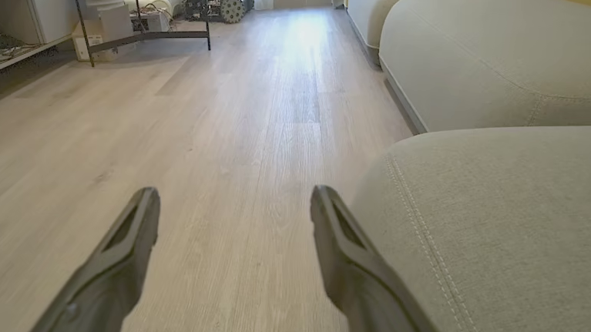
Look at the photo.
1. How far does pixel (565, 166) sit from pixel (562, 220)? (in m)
About 0.100 m
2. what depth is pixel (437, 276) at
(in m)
About 0.339 m
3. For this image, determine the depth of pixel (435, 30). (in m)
About 1.099 m
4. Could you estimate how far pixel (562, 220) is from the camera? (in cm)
About 35.6 cm
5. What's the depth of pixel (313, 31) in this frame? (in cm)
About 262.2 cm
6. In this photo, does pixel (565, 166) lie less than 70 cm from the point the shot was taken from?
Yes
